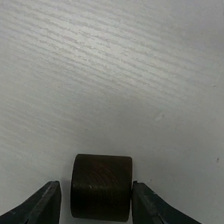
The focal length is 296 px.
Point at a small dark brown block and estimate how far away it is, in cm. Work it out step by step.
Pixel: (101, 186)
Edges: (99, 219), (104, 155)
Apparent size = sqrt((104 - 99)**2 + (219 - 155)**2) = 64 px
Actual size ~ 3.3 cm
Distance = focal length * actual size / apparent size = 296 * 3.3 / 64 = 15.3 cm
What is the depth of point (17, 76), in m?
0.155
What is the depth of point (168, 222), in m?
0.091
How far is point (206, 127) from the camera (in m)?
0.152
